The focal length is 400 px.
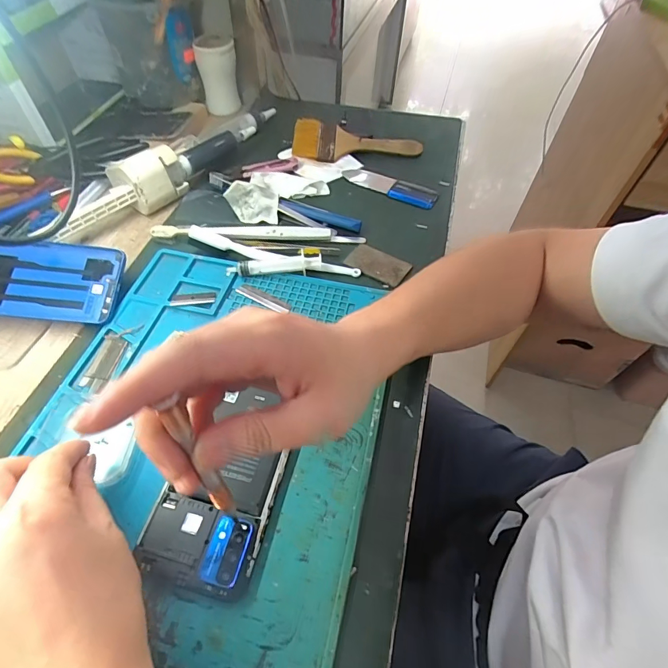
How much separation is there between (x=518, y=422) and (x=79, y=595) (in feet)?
4.07

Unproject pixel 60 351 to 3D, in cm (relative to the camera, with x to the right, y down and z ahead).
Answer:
(-23.7, 1.5, 33.3)

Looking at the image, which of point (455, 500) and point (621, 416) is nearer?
point (455, 500)

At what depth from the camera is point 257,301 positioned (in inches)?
14.42

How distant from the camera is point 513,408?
3.911 ft

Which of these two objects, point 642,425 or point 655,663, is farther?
point 642,425

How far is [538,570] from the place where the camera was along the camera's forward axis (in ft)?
0.98

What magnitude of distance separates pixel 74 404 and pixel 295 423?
213 millimetres

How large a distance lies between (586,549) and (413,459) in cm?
15.0

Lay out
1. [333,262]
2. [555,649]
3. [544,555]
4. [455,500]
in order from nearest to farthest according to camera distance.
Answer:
[555,649] → [544,555] → [333,262] → [455,500]

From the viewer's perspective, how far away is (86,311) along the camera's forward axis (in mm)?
343

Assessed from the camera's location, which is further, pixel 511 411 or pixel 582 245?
pixel 511 411

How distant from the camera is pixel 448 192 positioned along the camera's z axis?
471 millimetres

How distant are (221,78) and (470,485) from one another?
0.62 m

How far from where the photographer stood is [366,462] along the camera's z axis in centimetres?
27.8

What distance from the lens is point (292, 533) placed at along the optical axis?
248mm

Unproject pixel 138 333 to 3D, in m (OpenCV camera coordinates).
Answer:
(-0.170, 0.000, 0.337)

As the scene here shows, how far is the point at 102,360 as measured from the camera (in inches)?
12.62

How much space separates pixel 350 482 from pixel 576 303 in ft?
0.77

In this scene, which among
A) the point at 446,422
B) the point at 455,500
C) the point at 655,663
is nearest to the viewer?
the point at 655,663

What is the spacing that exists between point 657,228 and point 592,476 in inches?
8.78

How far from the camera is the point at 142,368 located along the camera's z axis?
5.55 inches

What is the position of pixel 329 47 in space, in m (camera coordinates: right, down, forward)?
(-0.015, -0.797, 1.144)
